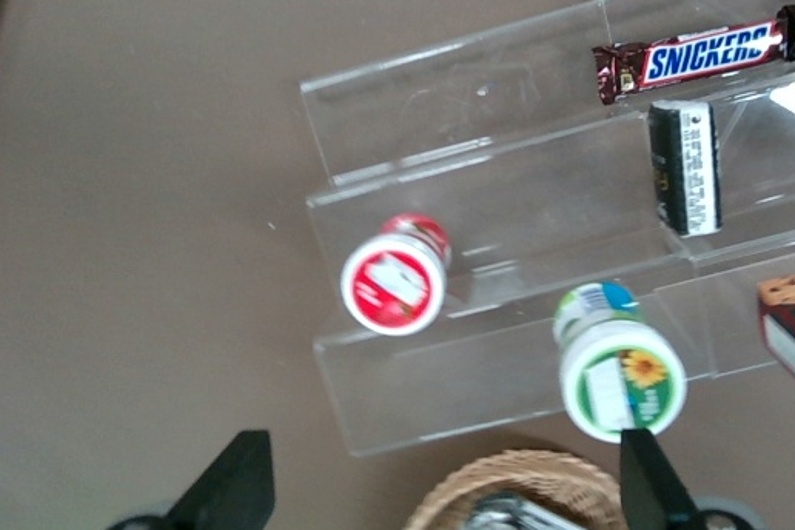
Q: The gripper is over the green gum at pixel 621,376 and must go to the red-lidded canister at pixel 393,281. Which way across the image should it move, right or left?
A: Left
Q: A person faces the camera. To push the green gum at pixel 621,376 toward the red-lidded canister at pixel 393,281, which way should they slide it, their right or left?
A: Right
